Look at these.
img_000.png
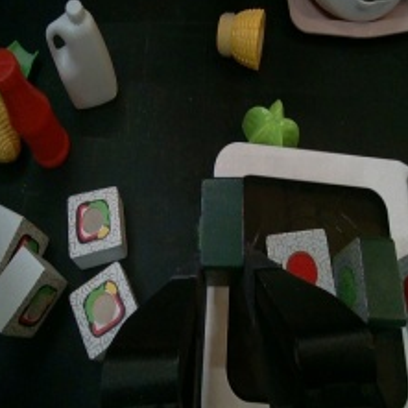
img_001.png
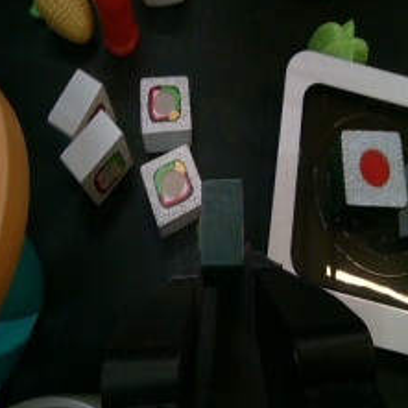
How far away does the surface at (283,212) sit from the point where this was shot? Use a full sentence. The camera is separated from the surface at (283,212) by 0.190 metres.
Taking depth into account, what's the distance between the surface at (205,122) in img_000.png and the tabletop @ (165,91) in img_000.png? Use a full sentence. From the surface at (205,122) in img_000.png to the tabletop @ (165,91) in img_000.png it is 0.047 metres.
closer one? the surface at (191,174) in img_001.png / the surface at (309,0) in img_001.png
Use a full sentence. Measured from the camera, the closer of the surface at (191,174) in img_001.png and the surface at (309,0) in img_001.png is the surface at (191,174) in img_001.png.
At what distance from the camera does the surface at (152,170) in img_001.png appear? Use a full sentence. The surface at (152,170) in img_001.png lies at roughly 0.207 metres from the camera.
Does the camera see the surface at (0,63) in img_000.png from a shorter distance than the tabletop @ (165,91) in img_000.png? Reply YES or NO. YES.
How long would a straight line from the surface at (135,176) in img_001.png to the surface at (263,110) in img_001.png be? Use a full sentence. The distance from the surface at (135,176) in img_001.png to the surface at (263,110) in img_001.png is 0.112 metres.
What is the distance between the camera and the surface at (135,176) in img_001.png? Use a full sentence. In camera coordinates, the surface at (135,176) in img_001.png has a depth of 0.230 metres.
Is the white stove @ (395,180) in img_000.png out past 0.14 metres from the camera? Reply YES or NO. YES.
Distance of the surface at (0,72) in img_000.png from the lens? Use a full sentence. The camera sees the surface at (0,72) in img_000.png at a depth of 0.193 metres.
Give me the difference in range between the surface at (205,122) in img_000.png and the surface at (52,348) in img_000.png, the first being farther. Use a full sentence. Depth-wise, the surface at (205,122) in img_000.png exceeds the surface at (52,348) in img_000.png by 0.058 metres.
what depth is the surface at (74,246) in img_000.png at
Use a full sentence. From the lens, the surface at (74,246) in img_000.png is about 0.211 metres away.
